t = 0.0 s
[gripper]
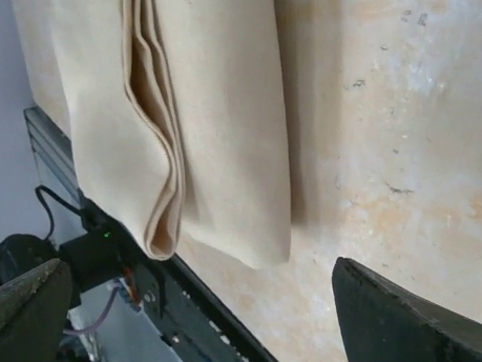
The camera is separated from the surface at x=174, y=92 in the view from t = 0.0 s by 0.219 m.
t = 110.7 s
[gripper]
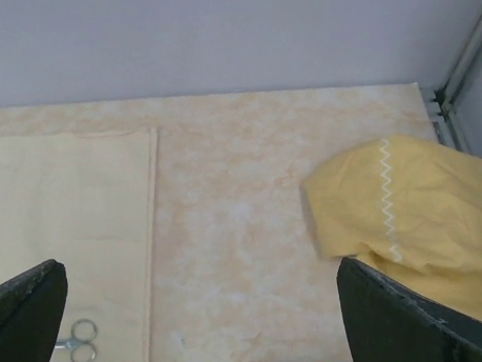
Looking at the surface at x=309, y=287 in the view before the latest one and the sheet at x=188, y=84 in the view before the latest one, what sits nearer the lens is the sheet at x=188, y=84 in the view before the latest one.
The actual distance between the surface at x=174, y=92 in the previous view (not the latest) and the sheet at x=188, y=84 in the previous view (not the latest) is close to 0.012 m.
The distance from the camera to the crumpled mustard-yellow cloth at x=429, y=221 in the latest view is 0.545 m.
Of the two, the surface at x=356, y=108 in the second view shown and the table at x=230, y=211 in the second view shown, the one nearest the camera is the table at x=230, y=211 in the second view shown.
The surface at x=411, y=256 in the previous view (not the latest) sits 0.212 m from the camera.
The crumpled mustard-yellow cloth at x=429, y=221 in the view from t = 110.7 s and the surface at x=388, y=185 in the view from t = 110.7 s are 0.068 m apart.
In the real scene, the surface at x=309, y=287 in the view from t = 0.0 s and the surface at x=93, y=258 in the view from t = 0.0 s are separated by 0.302 m, point to point.
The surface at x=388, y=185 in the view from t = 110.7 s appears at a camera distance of 0.584 m.
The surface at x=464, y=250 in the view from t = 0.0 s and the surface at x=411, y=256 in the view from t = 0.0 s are 0.027 m apart.
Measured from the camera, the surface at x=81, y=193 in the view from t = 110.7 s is 0.648 m away.
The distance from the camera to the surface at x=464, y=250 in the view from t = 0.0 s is 0.190 m.
